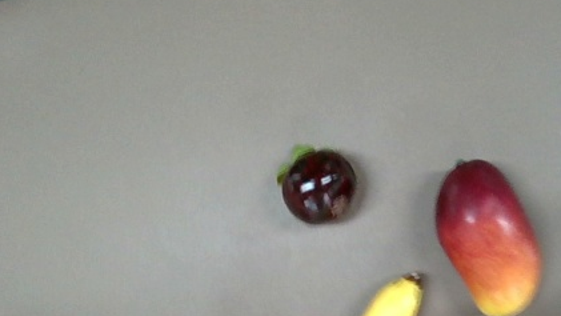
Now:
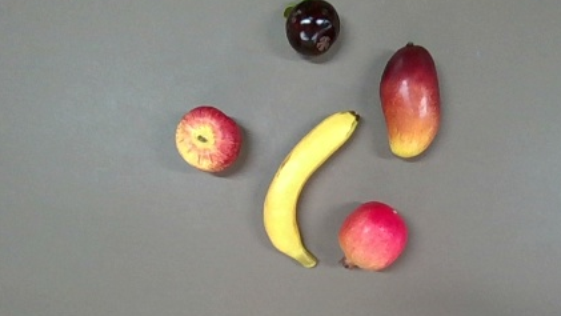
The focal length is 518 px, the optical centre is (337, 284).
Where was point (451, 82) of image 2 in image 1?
[535, 184]
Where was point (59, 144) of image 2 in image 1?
out of view
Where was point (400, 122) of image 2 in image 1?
[482, 276]
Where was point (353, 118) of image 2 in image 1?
[414, 285]
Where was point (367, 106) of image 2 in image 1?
[426, 257]
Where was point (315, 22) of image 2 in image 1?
[319, 183]
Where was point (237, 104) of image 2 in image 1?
[258, 307]
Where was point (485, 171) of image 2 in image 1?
out of view
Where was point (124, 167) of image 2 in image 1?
out of view
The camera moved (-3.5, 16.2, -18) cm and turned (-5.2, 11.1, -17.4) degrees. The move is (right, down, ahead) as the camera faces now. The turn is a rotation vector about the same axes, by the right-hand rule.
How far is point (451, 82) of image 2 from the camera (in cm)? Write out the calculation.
In image 1: (535, 184)
Lens distortion: small
Without the rotation = (535, 184) rotated by (5.2, -11.1, 17.4) degrees = (457, 189)
Parallax in y = 189 - 82 = 107 px
Pixels from centre = 189 - 284 = -95 px
Depth = (focal length * move down - pixels from centre * move ahead) / parallax = (518 * 16.2 - (-95) * (-18)) / 107 = (8391.6 - 1710) / 107 = 6681.6 / 107 = 62.4 cm
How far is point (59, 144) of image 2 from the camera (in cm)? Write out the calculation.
In image 1: out of view, so can't triangulate
Depth ≈ 63.4 cm
